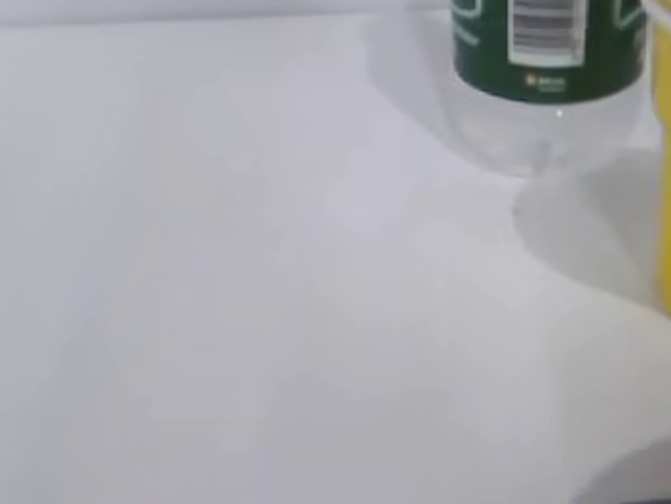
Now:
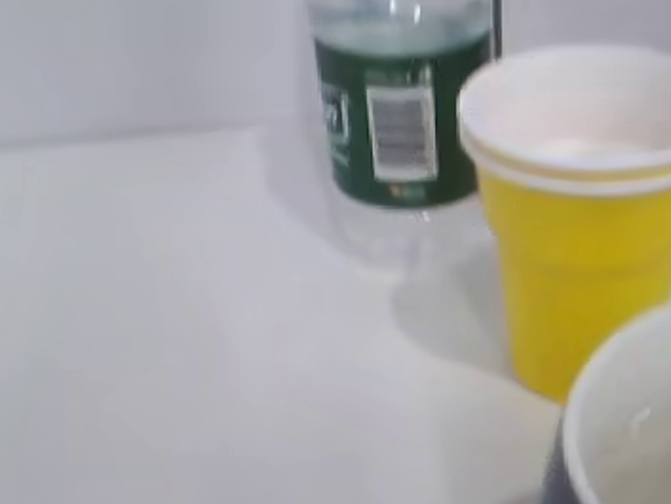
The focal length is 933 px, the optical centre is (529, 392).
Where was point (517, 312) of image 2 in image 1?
out of view
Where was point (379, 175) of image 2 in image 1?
[513, 59]
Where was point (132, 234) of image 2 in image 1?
[217, 118]
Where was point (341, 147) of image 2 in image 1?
[469, 23]
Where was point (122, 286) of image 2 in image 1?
[204, 174]
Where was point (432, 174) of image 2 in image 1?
[577, 60]
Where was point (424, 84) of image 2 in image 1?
out of view
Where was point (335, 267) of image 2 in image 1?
[448, 169]
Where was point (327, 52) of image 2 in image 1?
out of view
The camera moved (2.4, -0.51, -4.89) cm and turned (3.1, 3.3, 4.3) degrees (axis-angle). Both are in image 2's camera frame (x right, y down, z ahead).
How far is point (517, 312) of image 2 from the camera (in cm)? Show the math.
Same point in image 1: out of view, so can't triangulate
Depth by eye: about 27.3 cm
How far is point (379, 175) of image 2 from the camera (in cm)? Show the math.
Same point in image 1: (513, 59)
Lens distortion: small
Corrected for the turn = (513, 59) rotated by (-3.1, -3.3, -4.3) degrees = (437, 118)
Shift in x = 437 - 379 = 58 px
Pixels from centre = 437 - 529 = -92 px
Depth = (focal length * move right - pixels from centre * move ahead) / shift = (933 * 2.4 - (-92) * (-4.89)) / 58 = (2239.2 - 449.88) / 58 = 1789.32 / 58 = 30.9 cm
